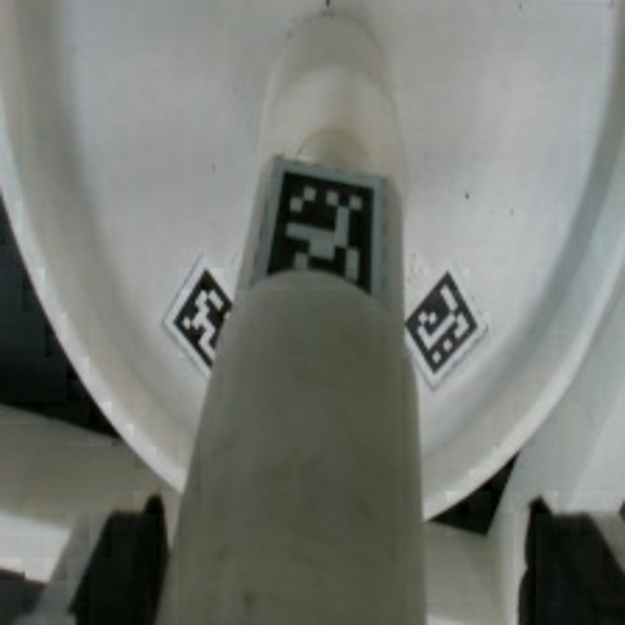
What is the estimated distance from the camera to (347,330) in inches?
2.95

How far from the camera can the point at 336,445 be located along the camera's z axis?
65 mm

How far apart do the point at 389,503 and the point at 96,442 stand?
160mm

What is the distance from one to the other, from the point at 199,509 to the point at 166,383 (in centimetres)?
11.5

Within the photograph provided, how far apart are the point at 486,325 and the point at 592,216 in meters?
0.040

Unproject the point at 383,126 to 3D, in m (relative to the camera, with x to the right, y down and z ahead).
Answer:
(0.017, -0.026, 0.114)

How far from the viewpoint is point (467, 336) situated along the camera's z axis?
168mm

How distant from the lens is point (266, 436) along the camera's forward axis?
0.065 meters

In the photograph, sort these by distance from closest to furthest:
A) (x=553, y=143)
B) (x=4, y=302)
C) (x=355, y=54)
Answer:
(x=355, y=54) < (x=553, y=143) < (x=4, y=302)

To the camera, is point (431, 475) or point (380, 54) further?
point (431, 475)

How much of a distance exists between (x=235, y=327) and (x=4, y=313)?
139 millimetres

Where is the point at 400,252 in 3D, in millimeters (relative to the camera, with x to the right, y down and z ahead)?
(18, -7, 95)

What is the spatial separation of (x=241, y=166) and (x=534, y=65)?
0.093 m

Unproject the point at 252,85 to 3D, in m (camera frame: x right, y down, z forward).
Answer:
(-0.020, -0.039, 0.136)

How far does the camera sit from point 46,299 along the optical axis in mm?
145

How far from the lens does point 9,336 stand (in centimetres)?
17.3

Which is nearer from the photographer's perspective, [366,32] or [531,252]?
[366,32]

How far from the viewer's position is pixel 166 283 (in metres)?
0.160

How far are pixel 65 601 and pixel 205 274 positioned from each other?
9.8 centimetres

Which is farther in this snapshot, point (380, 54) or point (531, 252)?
point (531, 252)

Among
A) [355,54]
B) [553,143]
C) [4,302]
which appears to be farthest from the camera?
[4,302]

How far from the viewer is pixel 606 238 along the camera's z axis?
0.480 feet

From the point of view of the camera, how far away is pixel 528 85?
137 mm
